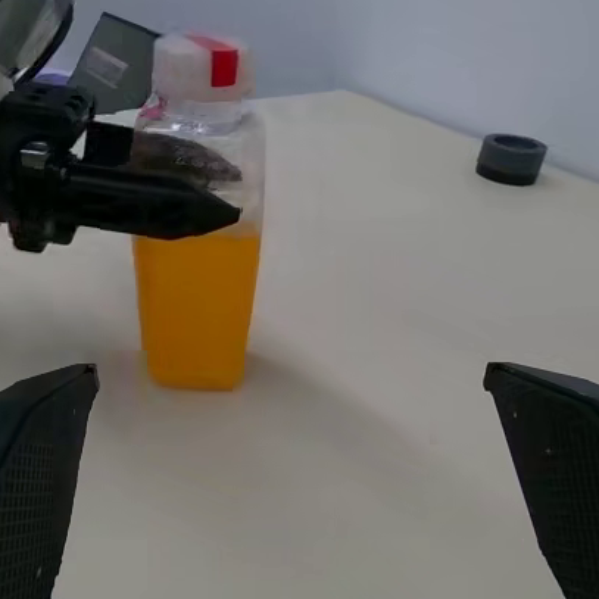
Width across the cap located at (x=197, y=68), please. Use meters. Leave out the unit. 0.027
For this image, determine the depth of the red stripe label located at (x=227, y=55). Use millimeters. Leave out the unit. 238
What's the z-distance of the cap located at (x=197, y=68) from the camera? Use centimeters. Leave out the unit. 23.8
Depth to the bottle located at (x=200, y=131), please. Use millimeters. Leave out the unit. 246
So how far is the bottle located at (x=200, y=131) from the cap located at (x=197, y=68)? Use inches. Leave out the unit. 1.0
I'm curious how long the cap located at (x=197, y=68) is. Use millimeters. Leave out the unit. 42
